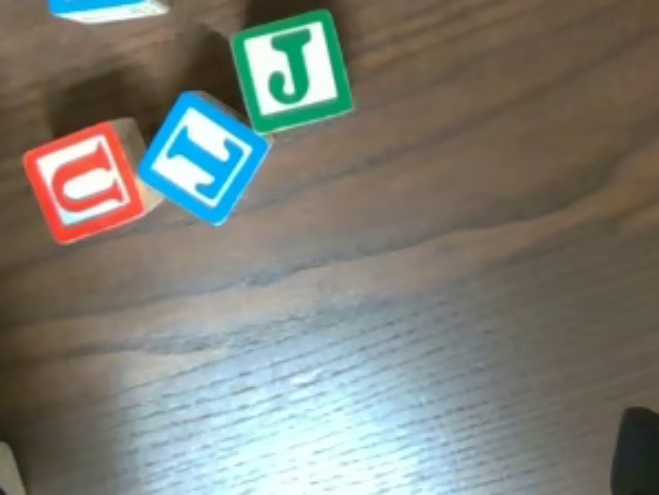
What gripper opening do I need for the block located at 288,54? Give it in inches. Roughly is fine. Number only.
1
